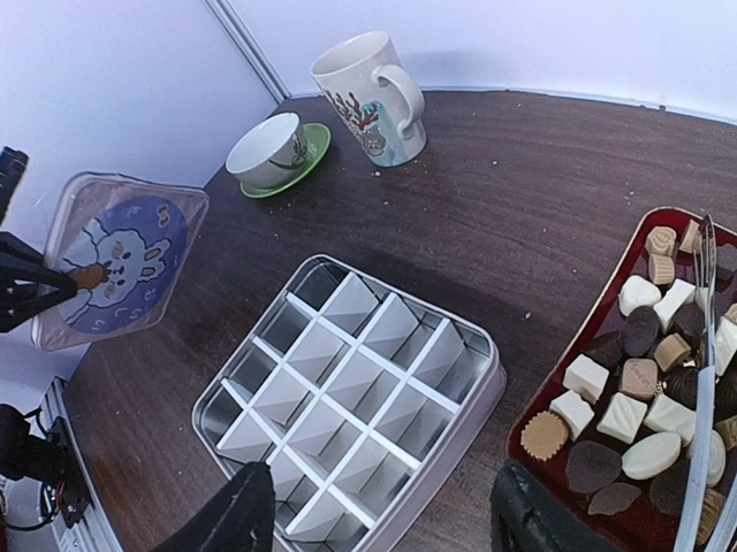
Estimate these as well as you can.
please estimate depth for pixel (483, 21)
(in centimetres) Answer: 40.2
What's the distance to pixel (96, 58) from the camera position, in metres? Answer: 0.462
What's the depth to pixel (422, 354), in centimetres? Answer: 24.2
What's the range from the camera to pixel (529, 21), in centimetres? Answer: 36.6
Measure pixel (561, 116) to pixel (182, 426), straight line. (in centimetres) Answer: 53.3
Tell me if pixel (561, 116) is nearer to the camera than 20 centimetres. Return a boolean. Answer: false
